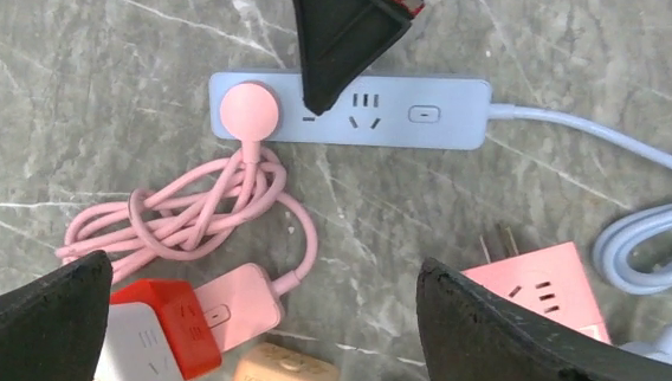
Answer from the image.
how far away is pixel (128,155) from the camera in this shot
14.6 inches.
Would you say pixel (95,200) sits under 31 inches away from the camera? Answer yes or no.
Yes.
Does pixel (351,359) fall at a range of less than 22 inches from the camera? Answer yes or no.
Yes.
Pixel (95,200) from pixel (240,312), distance?
5.9 inches.
How far apart, point to point, are pixel (168,28) and pixel (351,359)?
11.0 inches.
